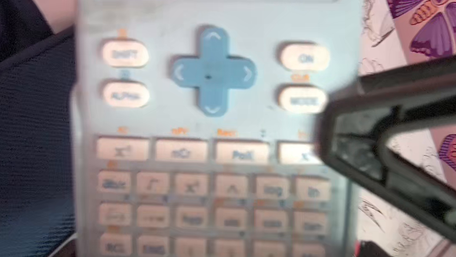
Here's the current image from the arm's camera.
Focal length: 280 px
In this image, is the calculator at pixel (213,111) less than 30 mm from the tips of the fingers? No.
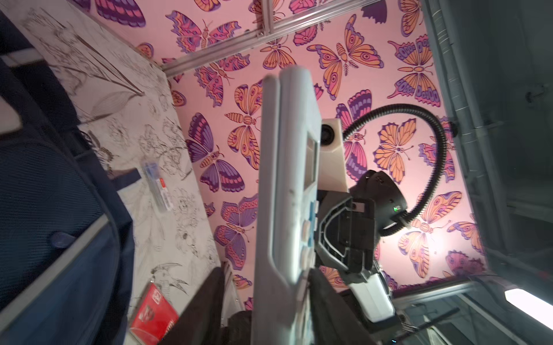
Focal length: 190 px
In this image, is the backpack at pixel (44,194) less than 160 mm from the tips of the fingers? No.
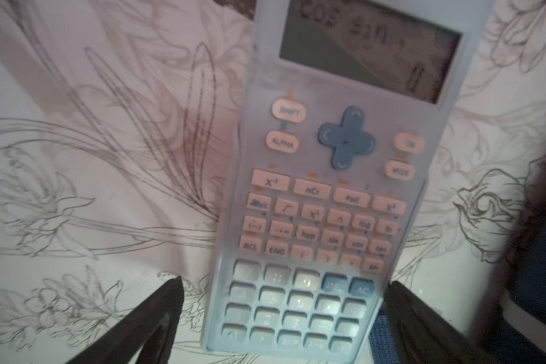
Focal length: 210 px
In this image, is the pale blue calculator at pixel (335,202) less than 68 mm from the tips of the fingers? Yes.
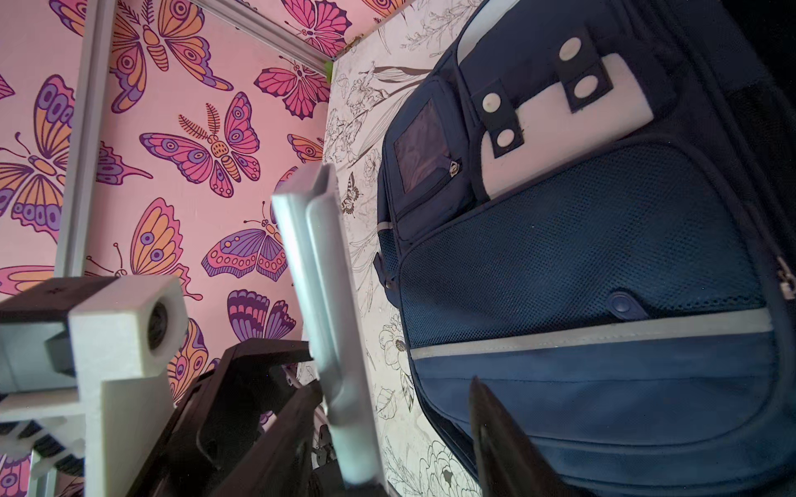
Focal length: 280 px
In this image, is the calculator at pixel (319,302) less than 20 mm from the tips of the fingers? No.
